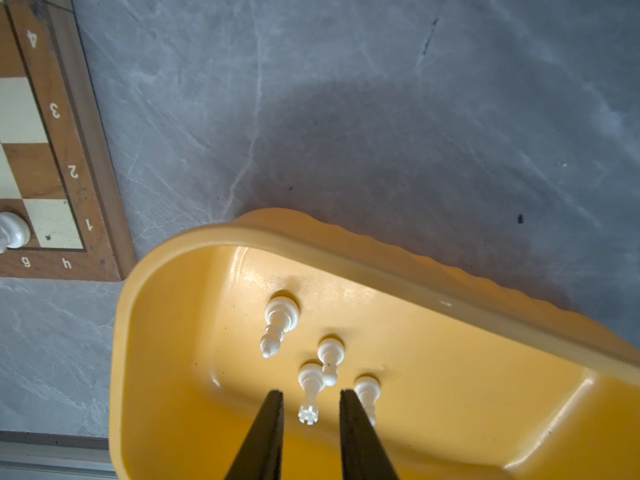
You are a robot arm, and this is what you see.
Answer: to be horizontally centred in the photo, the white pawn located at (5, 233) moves right.
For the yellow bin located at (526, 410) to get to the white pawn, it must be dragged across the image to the left.
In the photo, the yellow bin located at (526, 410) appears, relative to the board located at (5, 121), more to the right.
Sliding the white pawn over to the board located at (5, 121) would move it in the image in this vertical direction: up.
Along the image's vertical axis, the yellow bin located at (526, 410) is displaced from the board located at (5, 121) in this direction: down.
